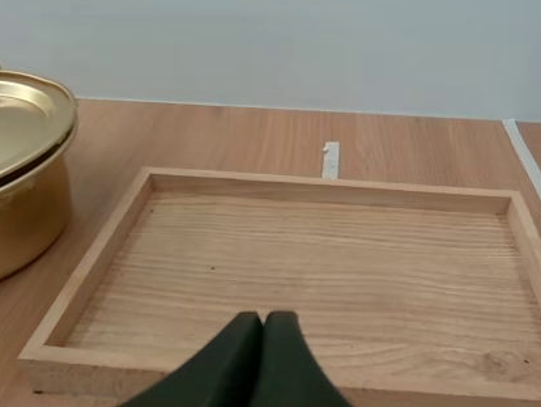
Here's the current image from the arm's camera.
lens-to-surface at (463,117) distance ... 0.458 meters
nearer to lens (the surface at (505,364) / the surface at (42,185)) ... the surface at (505,364)
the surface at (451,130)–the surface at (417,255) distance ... 0.187 meters
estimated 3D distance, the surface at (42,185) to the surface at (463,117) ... 0.354 meters
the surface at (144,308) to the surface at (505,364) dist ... 0.186 meters
